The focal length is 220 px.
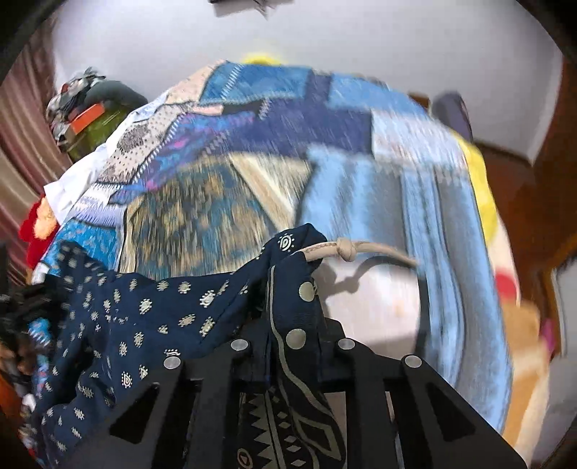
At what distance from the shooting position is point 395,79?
88.9cm

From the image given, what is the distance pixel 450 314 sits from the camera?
0.347ft

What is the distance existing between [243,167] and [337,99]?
0.28 metres

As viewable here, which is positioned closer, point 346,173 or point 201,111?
point 346,173

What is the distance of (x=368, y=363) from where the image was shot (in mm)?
68

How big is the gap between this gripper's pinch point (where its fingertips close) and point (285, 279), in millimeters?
38

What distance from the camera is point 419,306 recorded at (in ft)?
0.37

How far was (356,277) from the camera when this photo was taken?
132mm

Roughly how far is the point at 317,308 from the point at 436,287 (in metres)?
0.09

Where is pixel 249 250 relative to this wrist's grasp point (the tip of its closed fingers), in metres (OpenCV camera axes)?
(-0.032, -0.031, 0.034)

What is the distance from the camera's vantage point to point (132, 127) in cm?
40.7

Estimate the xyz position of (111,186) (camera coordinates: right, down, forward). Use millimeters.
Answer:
(-367, -117, 333)

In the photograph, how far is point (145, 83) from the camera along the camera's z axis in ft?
3.13

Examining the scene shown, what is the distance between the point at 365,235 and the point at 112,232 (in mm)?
325

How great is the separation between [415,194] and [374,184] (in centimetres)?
4.2

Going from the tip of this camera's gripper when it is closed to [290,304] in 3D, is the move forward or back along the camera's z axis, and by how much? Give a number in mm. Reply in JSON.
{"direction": "back", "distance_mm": 39}

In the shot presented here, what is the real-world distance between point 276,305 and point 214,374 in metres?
0.04

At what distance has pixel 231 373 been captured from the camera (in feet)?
0.21

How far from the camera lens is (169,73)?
36.45 inches

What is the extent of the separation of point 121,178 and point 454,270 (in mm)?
528

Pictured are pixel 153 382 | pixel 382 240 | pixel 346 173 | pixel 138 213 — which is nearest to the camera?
pixel 153 382

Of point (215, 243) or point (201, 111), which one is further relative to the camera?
point (201, 111)

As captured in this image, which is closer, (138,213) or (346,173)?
(346,173)

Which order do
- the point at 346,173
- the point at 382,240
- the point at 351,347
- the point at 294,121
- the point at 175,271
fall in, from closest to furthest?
the point at 351,347
the point at 382,240
the point at 175,271
the point at 346,173
the point at 294,121

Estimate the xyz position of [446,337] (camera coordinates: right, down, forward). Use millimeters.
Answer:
(93, 56, 99)

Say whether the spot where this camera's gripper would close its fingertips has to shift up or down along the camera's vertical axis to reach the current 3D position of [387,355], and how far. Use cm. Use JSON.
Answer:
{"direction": "down", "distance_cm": 2.4}

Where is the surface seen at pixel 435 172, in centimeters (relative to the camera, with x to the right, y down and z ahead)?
(15.5, -7.6, 19.2)
